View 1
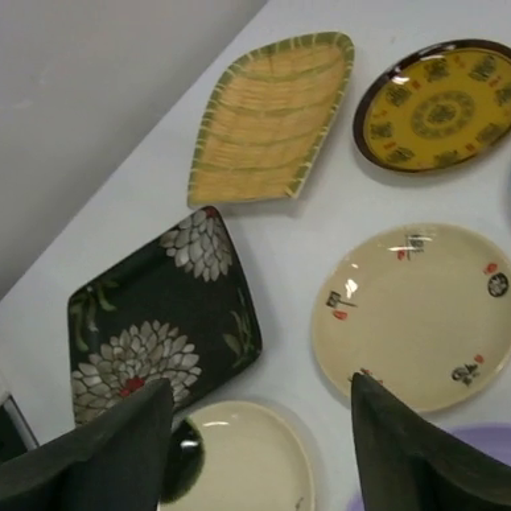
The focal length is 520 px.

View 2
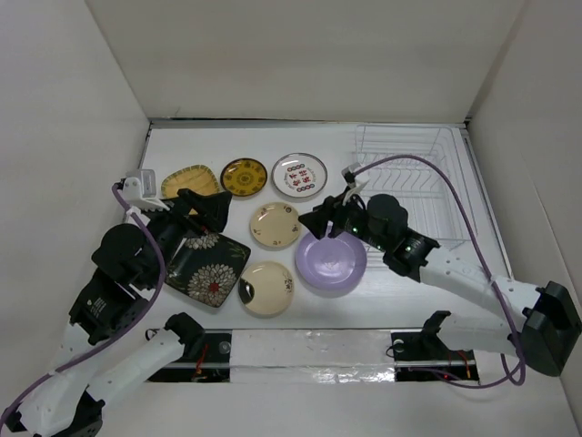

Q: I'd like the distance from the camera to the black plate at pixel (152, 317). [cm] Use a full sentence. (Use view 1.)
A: The distance between the lens and the black plate at pixel (152, 317) is 49.1 cm.
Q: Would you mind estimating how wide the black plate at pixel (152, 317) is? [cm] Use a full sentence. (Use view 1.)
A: The real-world width of the black plate at pixel (152, 317) is close to 19.6 cm.
